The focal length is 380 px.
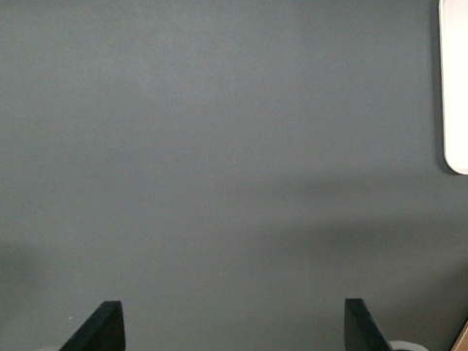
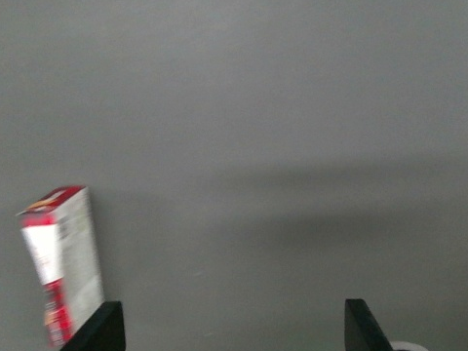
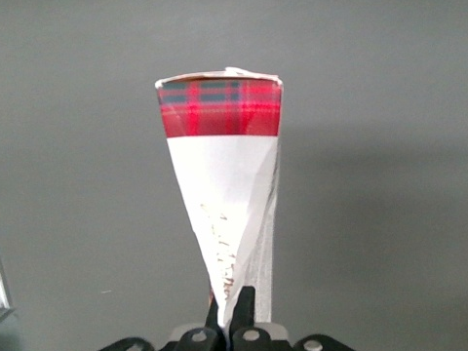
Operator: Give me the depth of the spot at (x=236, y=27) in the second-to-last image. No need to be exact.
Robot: It's roughly 492 millimetres from the lens.
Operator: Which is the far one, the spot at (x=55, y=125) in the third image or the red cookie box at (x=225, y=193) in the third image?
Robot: That's the spot at (x=55, y=125) in the third image.
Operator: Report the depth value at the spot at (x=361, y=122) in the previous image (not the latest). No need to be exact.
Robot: 514 millimetres or so.
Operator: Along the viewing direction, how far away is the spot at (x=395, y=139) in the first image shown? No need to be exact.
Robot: Estimated at 521 millimetres.
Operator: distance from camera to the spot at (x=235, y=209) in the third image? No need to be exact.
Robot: It's about 137 millimetres away.
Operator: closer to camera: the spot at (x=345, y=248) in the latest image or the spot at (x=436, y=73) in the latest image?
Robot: Closer: the spot at (x=436, y=73) in the latest image
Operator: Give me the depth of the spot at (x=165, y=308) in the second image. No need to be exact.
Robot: 607 millimetres from the camera.
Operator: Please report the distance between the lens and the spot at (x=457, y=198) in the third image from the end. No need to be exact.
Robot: Approximately 533 millimetres.
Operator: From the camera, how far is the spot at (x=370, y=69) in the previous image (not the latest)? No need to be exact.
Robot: I'd estimate 495 millimetres.
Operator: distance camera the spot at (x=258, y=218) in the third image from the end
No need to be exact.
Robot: Approximately 558 millimetres.
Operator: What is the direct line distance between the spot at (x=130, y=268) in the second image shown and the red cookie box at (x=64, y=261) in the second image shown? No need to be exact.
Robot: ~116 millimetres
